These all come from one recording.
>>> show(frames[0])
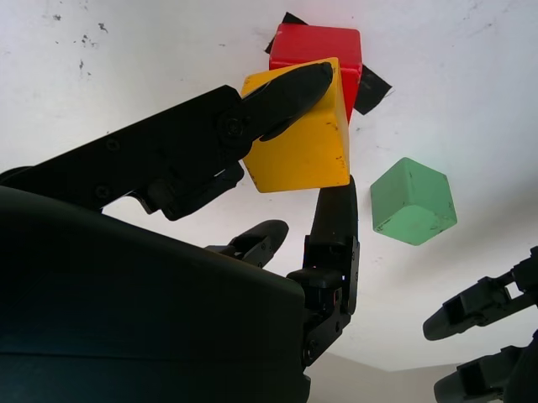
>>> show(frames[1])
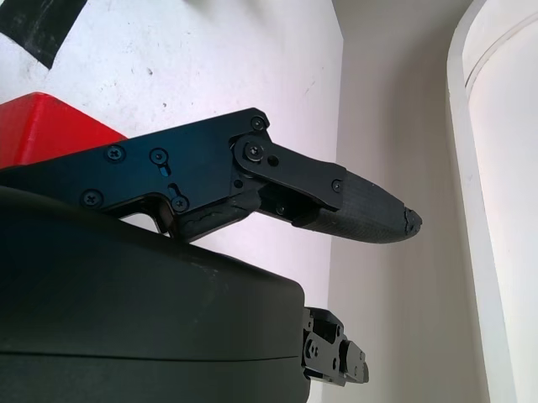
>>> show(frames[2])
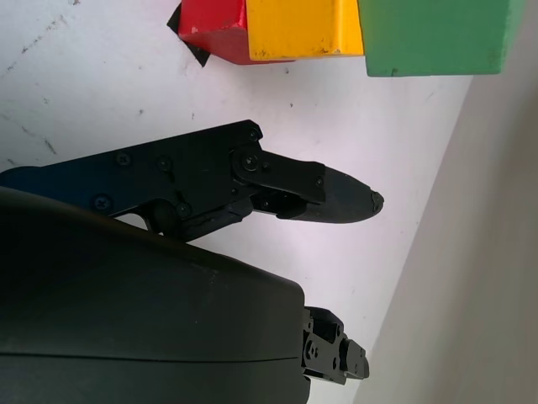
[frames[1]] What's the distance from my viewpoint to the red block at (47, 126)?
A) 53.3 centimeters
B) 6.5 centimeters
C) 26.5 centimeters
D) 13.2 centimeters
D
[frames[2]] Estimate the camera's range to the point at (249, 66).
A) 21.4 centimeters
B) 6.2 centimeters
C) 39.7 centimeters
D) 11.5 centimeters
A
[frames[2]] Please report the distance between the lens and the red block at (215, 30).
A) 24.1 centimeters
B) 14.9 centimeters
B
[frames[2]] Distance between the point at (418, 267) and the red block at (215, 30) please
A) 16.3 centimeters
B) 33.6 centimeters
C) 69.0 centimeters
C
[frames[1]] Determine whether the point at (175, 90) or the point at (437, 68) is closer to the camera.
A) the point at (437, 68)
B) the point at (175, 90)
B
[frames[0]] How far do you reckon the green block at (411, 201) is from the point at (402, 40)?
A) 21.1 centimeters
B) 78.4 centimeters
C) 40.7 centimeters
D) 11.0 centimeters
D
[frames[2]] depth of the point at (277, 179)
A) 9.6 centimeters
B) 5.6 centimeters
A
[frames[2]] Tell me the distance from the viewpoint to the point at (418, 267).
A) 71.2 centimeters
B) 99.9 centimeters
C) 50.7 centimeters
A
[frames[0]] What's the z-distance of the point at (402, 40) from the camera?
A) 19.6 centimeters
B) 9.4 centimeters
A
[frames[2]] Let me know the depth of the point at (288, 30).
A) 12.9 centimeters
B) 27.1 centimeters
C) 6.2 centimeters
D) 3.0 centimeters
A
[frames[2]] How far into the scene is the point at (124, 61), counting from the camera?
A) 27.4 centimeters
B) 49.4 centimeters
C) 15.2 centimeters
C
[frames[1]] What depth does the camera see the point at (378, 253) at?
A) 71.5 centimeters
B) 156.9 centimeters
A
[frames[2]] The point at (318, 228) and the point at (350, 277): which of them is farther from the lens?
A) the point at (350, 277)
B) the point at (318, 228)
A
